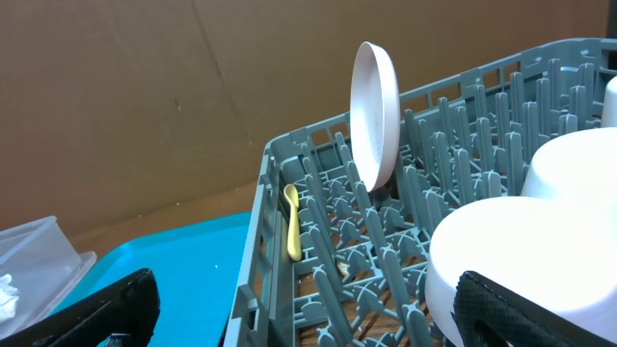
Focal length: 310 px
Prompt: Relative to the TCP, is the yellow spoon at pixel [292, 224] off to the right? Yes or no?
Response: No

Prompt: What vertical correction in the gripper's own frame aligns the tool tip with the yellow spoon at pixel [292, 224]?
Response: Down: 0.157 m

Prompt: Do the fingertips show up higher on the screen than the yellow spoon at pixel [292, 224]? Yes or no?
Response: No

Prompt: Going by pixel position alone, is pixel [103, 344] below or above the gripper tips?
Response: Below

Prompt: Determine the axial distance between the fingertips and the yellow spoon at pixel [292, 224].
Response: 0.267 m

